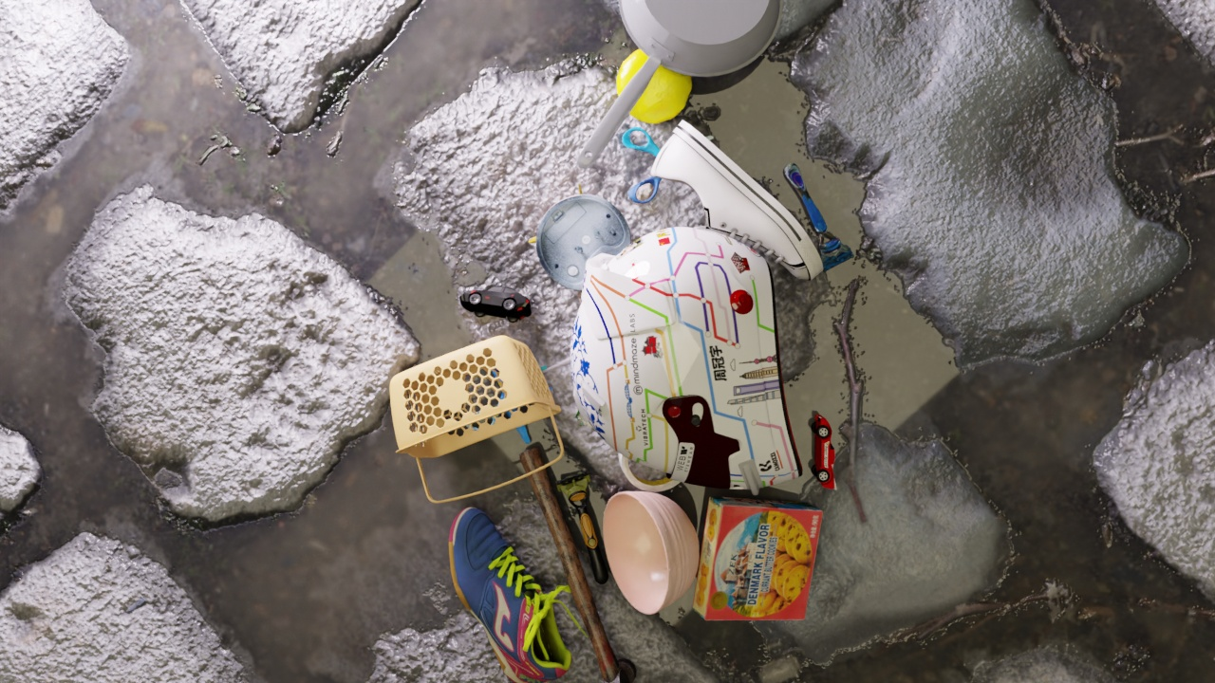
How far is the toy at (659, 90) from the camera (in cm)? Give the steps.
Edges: (617, 70), (685, 106)
Actual size ≈ 9.4 cm
Size in the image = sqrt((685 - 617)^2 + (106 - 70)^2) = 77 px
Focal length ≈ 870 px
Depth = focal length * actual size / size in the image = 870 * 9.4 / 77 = 106.2 cm
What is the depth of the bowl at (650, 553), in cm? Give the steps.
Edges: (648, 491), (648, 615)
Actual size ≈ 15.2 cm
Size in the image = 615 - 491 = 124 px
Depth = focal length * actual size / size in the image = 870 * 15.2 / 124 = 106.6 cm
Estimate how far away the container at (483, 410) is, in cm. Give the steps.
Edges: (396, 452), (550, 391)
Actual size ≈ 20.2 cm
Size in the image = sqrt((550 - 396)^2 + (452 - 391)^2) = 166 px
Depth = focal length * actual size / size in the image = 870 * 20.2 / 166 = 105.9 cm
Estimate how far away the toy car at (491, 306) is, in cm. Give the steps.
Edges: (459, 296), (532, 309)
Actual size ≈ 9.4 cm
Size in the image = sqrt((532 - 459)^2 + (309 - 296)^2) = 74 px
Depth = focal length * actual size / size in the image = 870 * 9.4 / 74 = 110.5 cm
